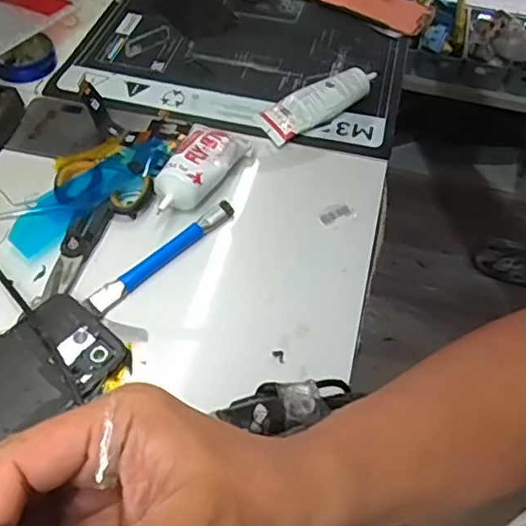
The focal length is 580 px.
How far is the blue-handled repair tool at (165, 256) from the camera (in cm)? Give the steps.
Opposite edges: (90, 310), (229, 203)
True size across the line of sight: about 13.3 cm
Size in the image = sqrt((229 - 90)^2 + (310 - 203)^2) = 175 px
Depth = focal length * true size / size in the image = 580 * 13.3 / 175 = 44.1 cm
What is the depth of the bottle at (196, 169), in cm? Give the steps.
Opposite edges: (232, 134), (157, 212)
True size across the line of sight: about 9.0 cm
Size in the image = sqrt((232 - 157)^2 + (212 - 134)^2) = 108 px
Depth = focal length * true size / size in the image = 580 * 9.0 / 108 = 48.3 cm
